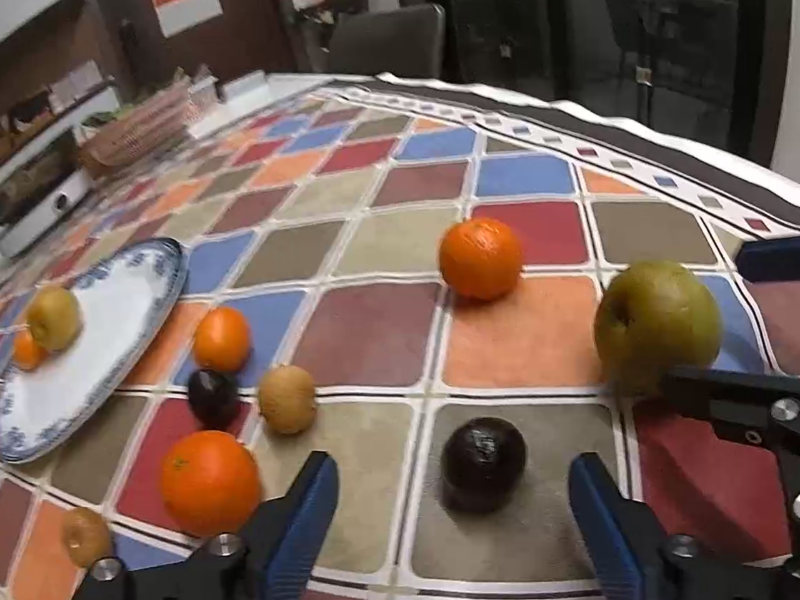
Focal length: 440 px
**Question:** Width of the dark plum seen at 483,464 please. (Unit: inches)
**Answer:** roughly 1.1 inches

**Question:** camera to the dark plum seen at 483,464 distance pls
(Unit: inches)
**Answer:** roughly 5.0 inches

